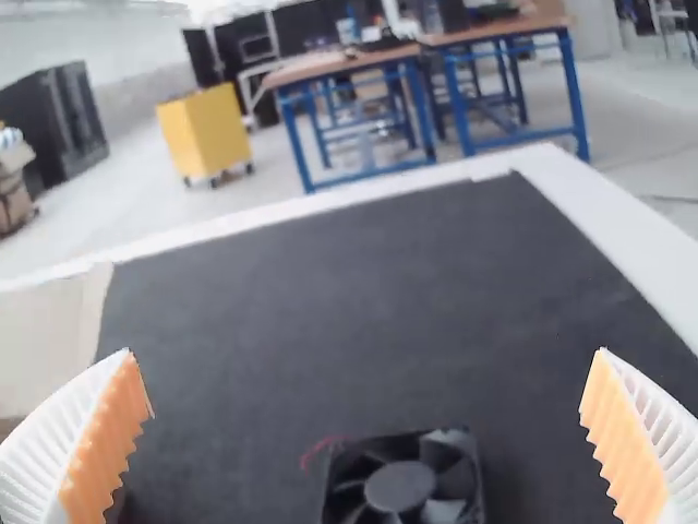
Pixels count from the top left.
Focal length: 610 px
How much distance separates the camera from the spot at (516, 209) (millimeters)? 779
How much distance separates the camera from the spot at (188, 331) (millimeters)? 678
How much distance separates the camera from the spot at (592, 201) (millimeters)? 757
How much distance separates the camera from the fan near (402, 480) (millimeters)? 332
